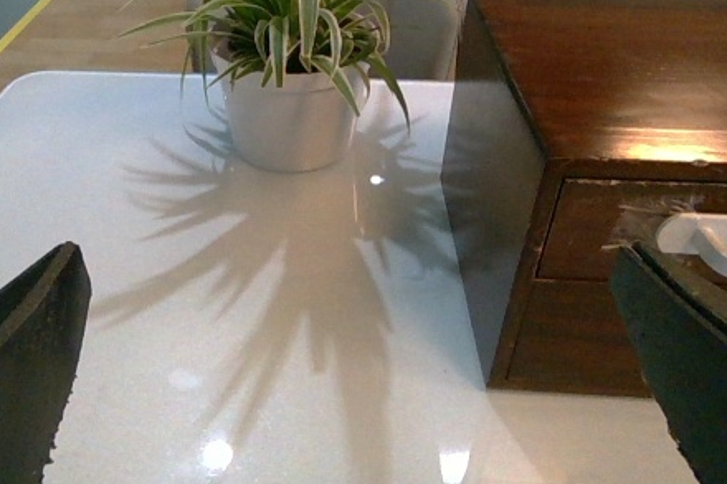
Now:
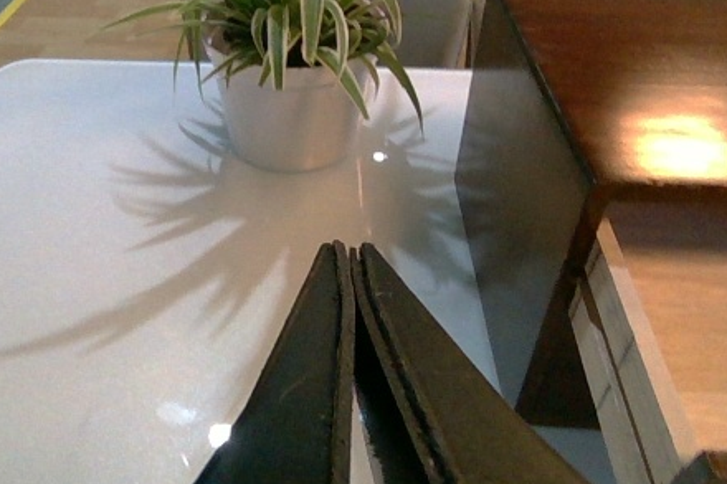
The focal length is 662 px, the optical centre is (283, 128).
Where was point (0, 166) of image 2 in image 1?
[16, 169]
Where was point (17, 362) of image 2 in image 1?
hidden
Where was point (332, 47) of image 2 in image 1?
[327, 54]
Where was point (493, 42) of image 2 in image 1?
[470, 47]
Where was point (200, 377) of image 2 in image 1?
[207, 350]
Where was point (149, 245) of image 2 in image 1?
[158, 236]
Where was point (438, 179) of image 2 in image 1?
[426, 179]
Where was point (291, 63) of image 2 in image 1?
[290, 69]
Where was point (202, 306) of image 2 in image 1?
[208, 289]
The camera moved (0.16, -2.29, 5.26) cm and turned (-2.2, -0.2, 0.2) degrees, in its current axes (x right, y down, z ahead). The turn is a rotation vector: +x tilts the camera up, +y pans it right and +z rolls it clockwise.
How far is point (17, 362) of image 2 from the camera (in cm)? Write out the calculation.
Match in image 1: hidden, so can't triangulate
Depth ≈ 47.7 cm
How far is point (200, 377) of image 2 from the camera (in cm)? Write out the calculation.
Match in image 1: (207, 350)
Lens distortion: small
Without the rotation = (207, 350) rotated by (2.2, 0.2, -0.2) degrees = (211, 322)
Disparity in y = 322 - 377 = -55 px
Pixels from centre = 322 - 128 = 194 px
Depth = (focal length * move down - pixels from centre * move ahead) / disparity = (662 * (-2.29) - 194 * 5.26) / (-55) = (-1515.98 - 1020.44) / (-55) = -2536.42 / (-55) = 46.1 cm
